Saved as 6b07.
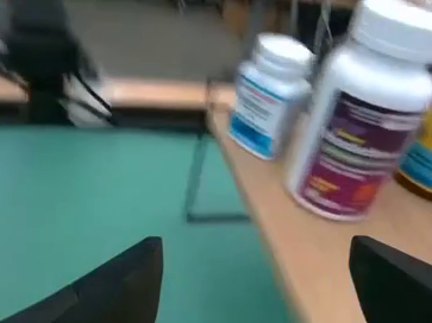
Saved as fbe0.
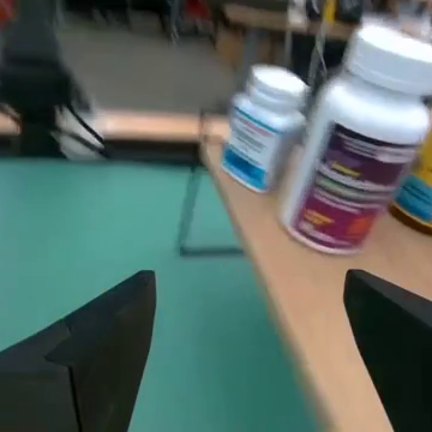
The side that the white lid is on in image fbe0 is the right.
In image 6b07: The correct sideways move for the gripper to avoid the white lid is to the left.
